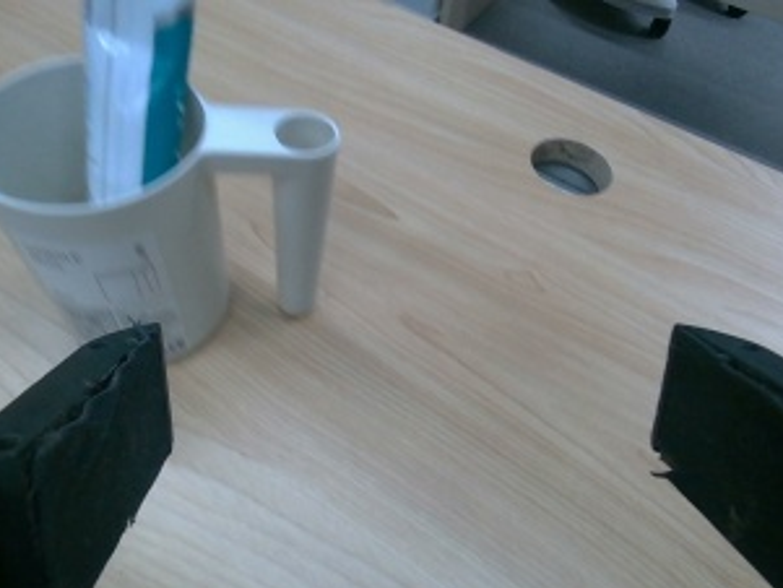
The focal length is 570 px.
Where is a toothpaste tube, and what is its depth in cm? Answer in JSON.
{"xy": [136, 29], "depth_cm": 17.4}
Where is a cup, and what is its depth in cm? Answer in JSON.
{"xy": [123, 258], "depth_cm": 17.6}
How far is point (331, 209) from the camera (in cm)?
29.9
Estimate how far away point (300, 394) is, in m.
0.24
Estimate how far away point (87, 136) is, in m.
0.19
